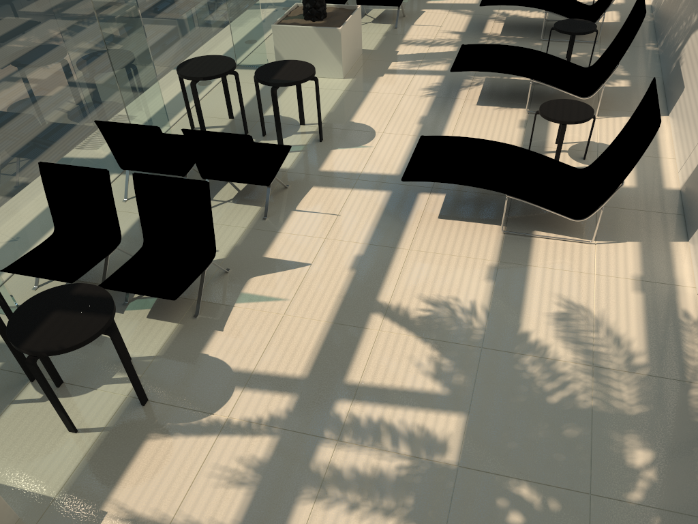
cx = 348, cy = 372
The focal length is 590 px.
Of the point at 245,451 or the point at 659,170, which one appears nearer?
the point at 245,451

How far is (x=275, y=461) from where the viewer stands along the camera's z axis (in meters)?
3.96

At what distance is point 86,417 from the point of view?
4295mm

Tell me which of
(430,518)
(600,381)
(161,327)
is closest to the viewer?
(430,518)

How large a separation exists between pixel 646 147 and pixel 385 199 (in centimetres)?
244

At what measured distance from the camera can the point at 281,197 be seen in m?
6.26

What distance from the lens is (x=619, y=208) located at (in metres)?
5.84

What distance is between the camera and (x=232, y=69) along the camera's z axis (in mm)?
6746

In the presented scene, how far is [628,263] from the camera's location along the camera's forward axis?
17.2ft

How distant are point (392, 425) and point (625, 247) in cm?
296

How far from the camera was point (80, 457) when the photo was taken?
4.05 meters

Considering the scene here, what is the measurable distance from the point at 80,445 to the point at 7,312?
1401 millimetres

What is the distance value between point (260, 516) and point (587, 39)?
8.96m

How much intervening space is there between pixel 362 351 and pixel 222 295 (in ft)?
4.65

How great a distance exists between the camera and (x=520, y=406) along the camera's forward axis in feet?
13.7

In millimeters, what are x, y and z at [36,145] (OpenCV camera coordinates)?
(-2904, -2108, 5523)

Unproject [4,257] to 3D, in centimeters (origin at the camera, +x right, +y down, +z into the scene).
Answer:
(-313, -104, 540)

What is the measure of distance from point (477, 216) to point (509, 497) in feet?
10.4

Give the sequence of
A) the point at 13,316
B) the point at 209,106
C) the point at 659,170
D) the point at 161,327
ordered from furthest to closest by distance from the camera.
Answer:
the point at 209,106 → the point at 659,170 → the point at 161,327 → the point at 13,316

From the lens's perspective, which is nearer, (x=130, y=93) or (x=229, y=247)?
(x=229, y=247)

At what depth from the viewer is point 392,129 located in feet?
23.7

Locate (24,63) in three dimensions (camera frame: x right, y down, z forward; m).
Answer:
(-2.86, -2.72, 5.23)

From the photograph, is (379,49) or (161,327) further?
(379,49)
